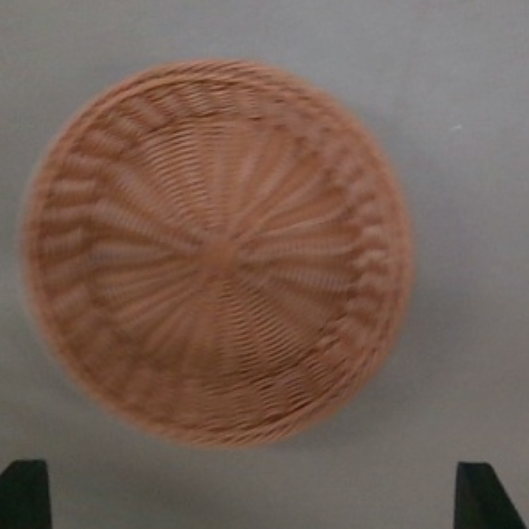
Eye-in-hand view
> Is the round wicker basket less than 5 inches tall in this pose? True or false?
True.
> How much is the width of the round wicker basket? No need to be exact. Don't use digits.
Eleven inches.
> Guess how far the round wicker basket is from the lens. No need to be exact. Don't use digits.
Twenty-two inches.
